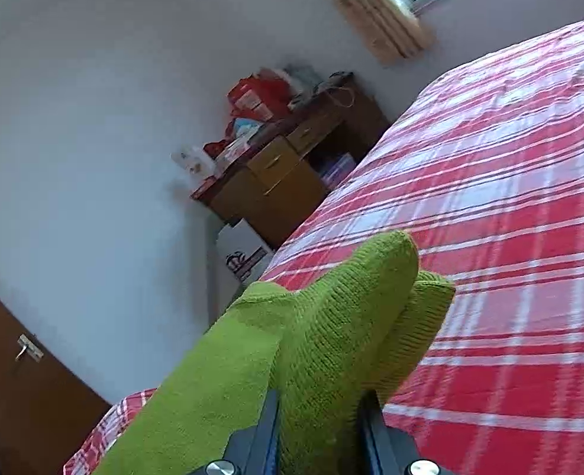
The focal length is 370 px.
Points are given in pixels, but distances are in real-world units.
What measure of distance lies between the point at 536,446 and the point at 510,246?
0.554ft

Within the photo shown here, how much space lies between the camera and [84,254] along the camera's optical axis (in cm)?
172.3

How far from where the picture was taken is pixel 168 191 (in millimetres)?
2034

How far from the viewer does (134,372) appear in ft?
5.656

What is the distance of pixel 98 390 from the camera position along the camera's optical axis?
1.598 m

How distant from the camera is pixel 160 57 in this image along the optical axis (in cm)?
214.6

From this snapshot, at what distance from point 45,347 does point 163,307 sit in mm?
700

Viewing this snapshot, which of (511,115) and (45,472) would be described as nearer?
(511,115)

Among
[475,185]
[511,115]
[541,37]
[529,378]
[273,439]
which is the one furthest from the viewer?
[541,37]

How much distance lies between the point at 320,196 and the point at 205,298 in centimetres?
86.5

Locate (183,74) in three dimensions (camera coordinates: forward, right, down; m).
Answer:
(2.218, -0.736, -1.124)

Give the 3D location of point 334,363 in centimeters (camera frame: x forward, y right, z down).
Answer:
(9.3, 1.1, 3.4)

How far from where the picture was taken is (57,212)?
167.8 centimetres

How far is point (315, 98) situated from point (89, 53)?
4.987 feet

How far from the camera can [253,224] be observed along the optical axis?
77.27 inches

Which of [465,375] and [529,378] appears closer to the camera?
[529,378]

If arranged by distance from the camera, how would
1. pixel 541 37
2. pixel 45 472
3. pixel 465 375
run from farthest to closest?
pixel 45 472
pixel 541 37
pixel 465 375

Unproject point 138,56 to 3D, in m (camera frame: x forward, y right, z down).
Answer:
(2.063, -1.023, -1.249)

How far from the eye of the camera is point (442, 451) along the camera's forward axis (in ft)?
0.521

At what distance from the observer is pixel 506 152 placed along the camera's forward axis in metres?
0.373

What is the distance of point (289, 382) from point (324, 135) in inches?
79.17

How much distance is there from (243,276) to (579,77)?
1.901m
